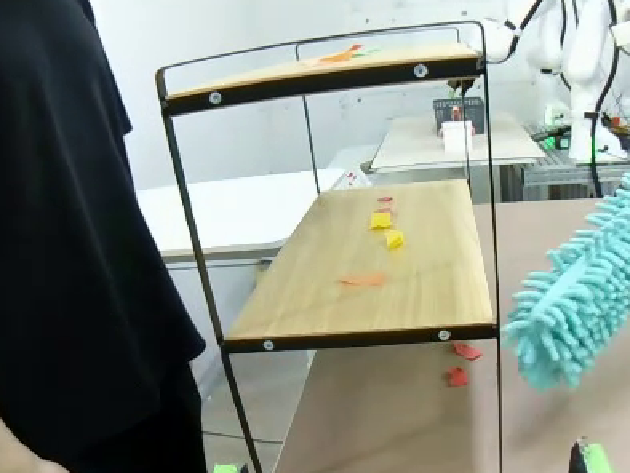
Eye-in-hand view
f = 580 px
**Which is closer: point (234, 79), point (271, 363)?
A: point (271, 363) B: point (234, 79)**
B: point (234, 79)

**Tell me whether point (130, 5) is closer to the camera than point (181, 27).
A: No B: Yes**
B: Yes

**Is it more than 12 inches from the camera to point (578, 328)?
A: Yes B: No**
A: Yes

